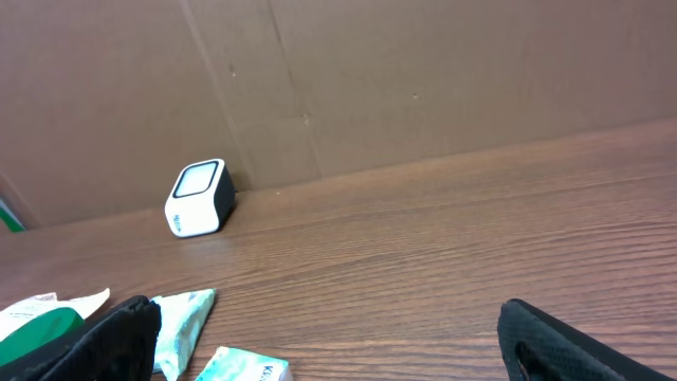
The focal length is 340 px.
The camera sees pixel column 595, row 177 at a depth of 43 cm.
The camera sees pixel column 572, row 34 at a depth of 49 cm.
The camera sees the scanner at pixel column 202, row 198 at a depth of 55 cm.
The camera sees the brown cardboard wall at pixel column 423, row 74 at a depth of 55 cm.
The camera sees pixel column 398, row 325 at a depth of 31 cm.
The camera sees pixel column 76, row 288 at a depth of 52 cm.
